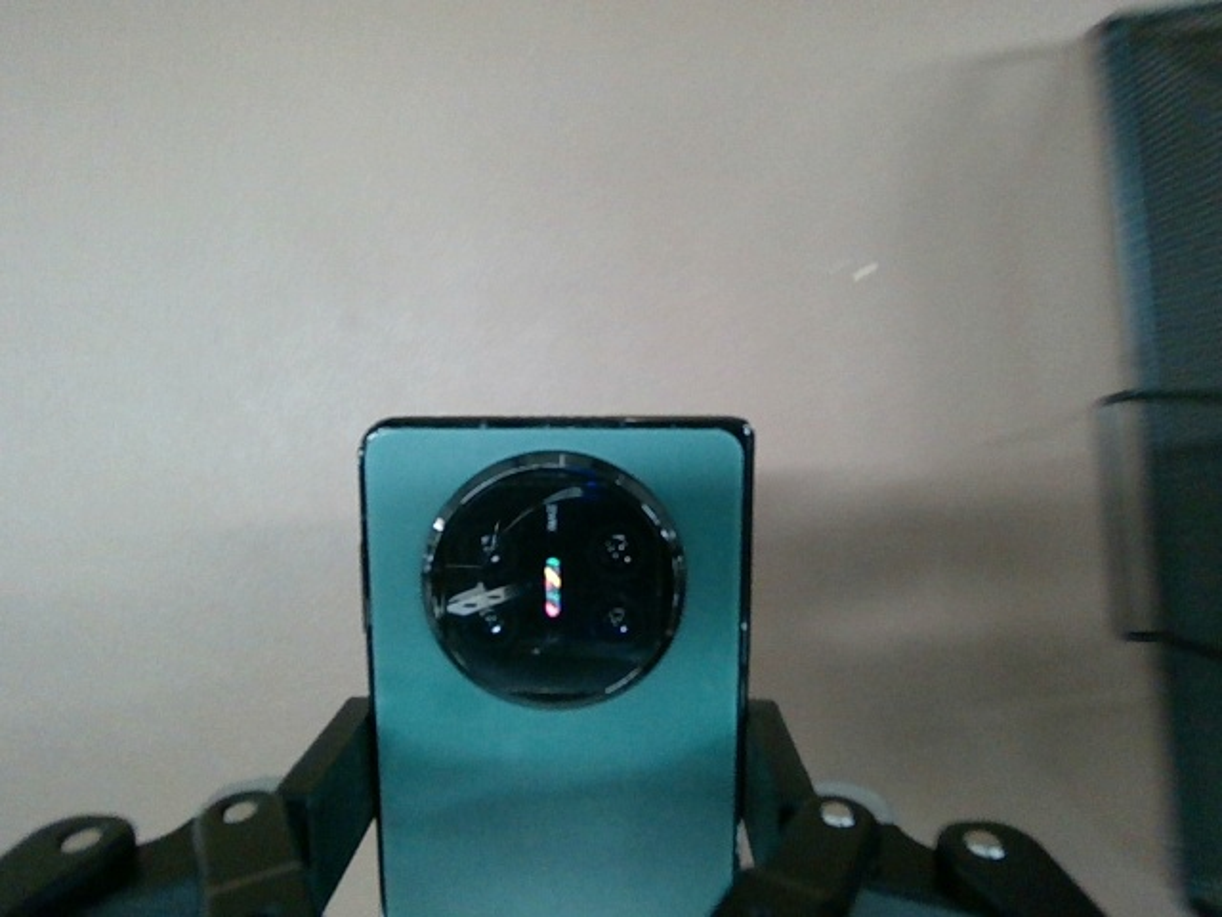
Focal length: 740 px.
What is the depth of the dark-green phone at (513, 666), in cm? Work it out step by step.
True size ≈ 6.9 cm
Edges: (371, 666), (745, 666)
Apparent size = 745 - 371 = 374 px
Depth = focal length × true size / apparent size = 740 × 6.9 / 374 = 13.7 cm
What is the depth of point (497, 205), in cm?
26.9
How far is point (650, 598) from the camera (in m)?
0.131
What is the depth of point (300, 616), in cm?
27.6
